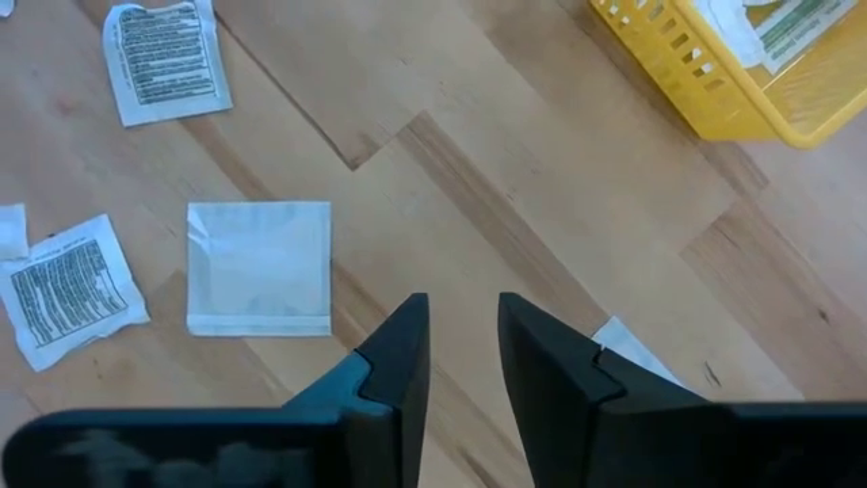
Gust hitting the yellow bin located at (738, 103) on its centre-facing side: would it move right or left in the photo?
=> Right
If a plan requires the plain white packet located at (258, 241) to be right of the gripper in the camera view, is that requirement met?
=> No
